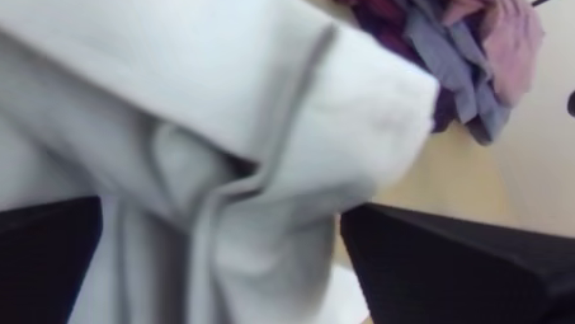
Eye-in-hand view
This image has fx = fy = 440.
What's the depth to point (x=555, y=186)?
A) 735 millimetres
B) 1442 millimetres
B
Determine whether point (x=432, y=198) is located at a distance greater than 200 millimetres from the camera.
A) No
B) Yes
B
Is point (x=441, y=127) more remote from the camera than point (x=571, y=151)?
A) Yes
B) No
B
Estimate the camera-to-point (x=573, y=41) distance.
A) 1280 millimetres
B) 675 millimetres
A
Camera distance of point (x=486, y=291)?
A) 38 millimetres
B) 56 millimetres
B
